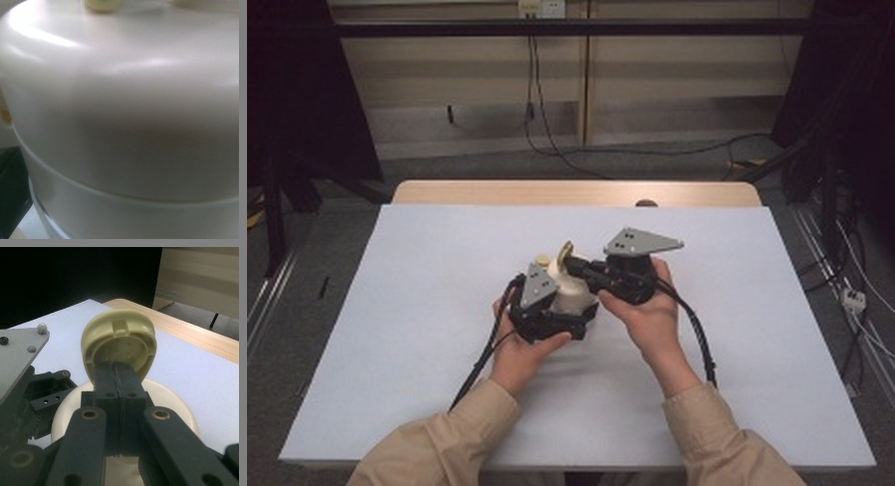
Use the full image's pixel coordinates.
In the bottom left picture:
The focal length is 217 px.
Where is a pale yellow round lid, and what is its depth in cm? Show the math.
Pixel: (119, 341)
Edges: (81, 346), (155, 343)
Size in the image = √((155 - 81)² + (346 - 343)²) = 74 px
Physical size ≈ 3.5 cm
Distance = focal length · physical size / size in the image = 217 · 3.5 / 74 = 10.3 cm
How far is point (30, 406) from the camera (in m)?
0.15
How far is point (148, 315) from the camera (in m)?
0.51
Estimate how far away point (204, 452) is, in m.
0.05
